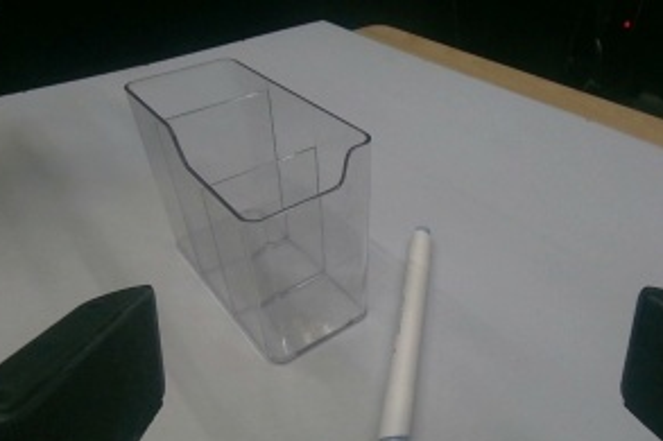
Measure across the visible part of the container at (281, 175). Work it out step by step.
Real span ≈ 16.0 cm
Opposite edges: (230, 60), (321, 339)
Span in pixels = √((321 - 230)² + (339 - 60)²) = 293 px
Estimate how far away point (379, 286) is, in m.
0.278
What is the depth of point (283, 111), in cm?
24.1
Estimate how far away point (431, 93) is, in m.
0.477
